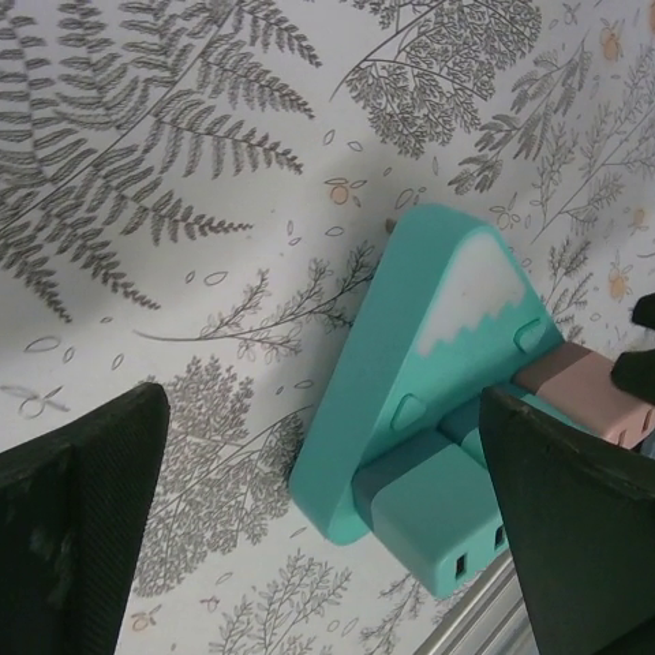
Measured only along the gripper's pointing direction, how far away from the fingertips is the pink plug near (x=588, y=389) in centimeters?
3.8
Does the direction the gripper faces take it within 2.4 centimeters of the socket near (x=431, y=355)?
no
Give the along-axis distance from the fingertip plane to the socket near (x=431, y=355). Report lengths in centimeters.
3.5
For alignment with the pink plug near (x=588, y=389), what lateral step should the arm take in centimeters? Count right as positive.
10.7
